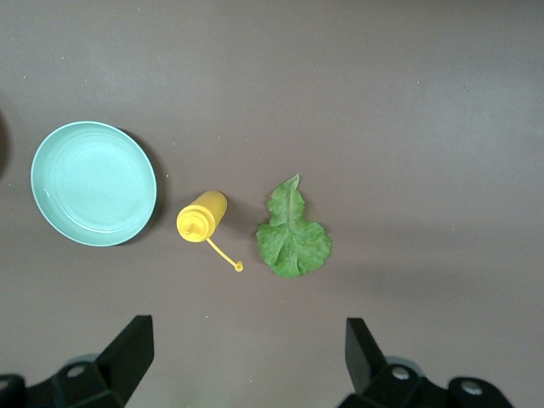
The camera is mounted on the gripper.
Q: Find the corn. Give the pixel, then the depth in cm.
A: I can't see the corn here.
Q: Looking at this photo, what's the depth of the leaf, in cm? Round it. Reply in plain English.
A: The distance between the lens and the leaf is 54 cm.
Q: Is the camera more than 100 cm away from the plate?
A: No
